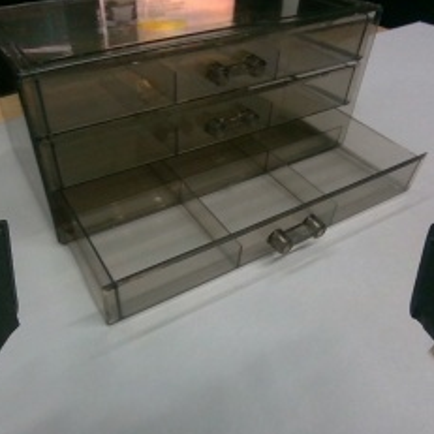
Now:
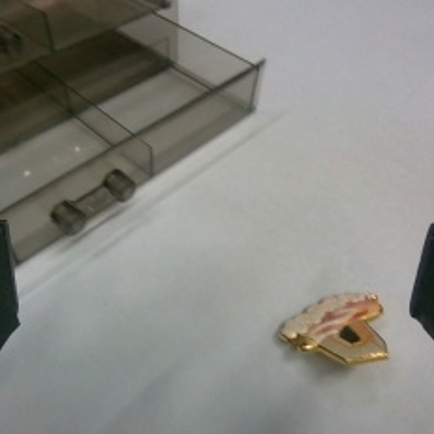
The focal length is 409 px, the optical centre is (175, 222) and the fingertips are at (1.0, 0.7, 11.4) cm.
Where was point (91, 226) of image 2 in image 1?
[285, 252]
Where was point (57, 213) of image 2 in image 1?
[272, 236]
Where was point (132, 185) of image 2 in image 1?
[324, 227]
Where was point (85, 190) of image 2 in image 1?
[292, 225]
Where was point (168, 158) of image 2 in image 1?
[343, 214]
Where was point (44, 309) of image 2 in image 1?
[256, 300]
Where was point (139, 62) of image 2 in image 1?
[314, 141]
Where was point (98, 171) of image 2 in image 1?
[302, 214]
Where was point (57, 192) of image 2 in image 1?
[276, 222]
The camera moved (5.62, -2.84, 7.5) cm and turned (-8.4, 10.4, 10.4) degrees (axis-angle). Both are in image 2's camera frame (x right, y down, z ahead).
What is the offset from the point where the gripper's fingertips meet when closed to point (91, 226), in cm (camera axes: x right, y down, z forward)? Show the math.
Same point in image 1: (285, 252)
Lens distortion: small
Corrected for the turn = (285, 252) rotated by (8.4, -10.4, -10.4) degrees = (207, 179)
Disparity in x = 207 - 91 = 116 px
Pixels from centre = 207 - 175 = 32 px
Depth = (focal length * move right - pixels from centre * move ahead) / disparity = (409 * 5.62 - 32 * 7.5) / 116 = (2298.58 - 240) / 116 = 2058.58 / 116 = 17.7 cm
Right of the camera = (x - centre x) * depth / focal length = (91 - 175) * 17.7 / 409 = -3.6 cm
Down from the camera = (y - centre y) * depth / focal length = (226 - 222) * 17.7 / 409 = 0.2 cm
Offset = (right, down, depth) - fingertips = (-3.6, 0.2, 17.7) - (1.0, 0.7, 11.4) = (-4.6, -0.5, 6.3) cm
Between the fingers? no
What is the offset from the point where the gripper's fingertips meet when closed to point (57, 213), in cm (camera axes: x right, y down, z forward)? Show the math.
Same point in image 1: (272, 236)
Lens distortion: small
Corrected for the turn = (272, 236) rotated by (8.4, -10.4, -10.4) degrees = (192, 166)
Disparity in x = 192 - 57 = 135 px
Pixels from centre = 192 - 175 = 17 px
Depth = (focal length * move right - pixels from centre * move ahead) / disparity = (409 * 5.62 - 17 * 7.5) / 135 = (2298.58 - 127.5) / 135 = 2171.08 / 135 = 16.1 cm
Right of the camera = (x - centre x) * depth / focal length = (57 - 175) * 16.1 / 409 = -4.6 cm
Down from the camera = (y - centre y) * depth / focal length = (213 - 222) * 16.1 / 409 = -0.4 cm
Offset = (right, down, depth) - fingertips = (-4.6, -0.4, 16.1) - (1.0, 0.7, 11.4) = (-5.6, -1.1, 4.7) cm
Between the fingers? no
